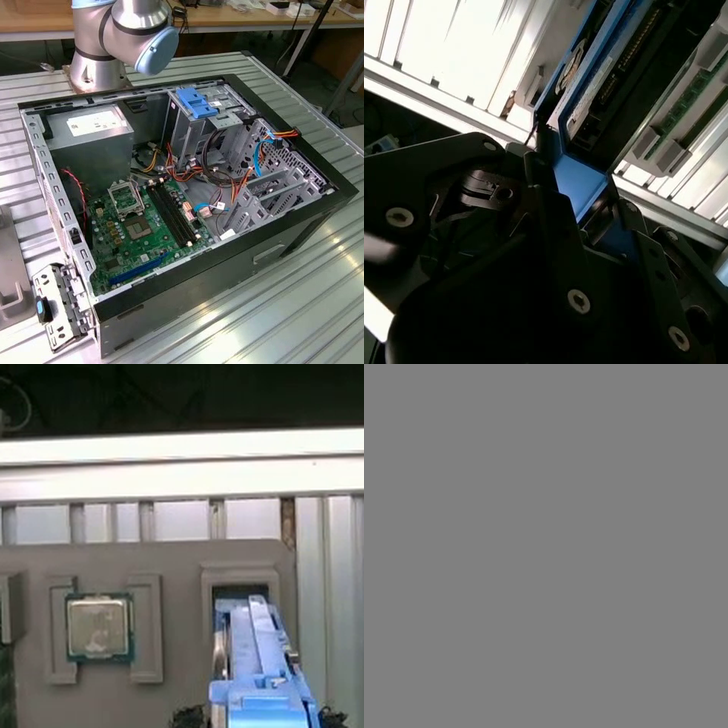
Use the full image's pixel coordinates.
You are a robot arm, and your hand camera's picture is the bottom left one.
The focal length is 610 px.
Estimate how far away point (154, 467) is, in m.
0.343
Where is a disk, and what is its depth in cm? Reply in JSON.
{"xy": [266, 724], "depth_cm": 12.5}
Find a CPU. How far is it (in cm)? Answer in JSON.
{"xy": [97, 629], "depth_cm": 32.6}
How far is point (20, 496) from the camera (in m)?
0.345
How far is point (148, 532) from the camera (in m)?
0.344
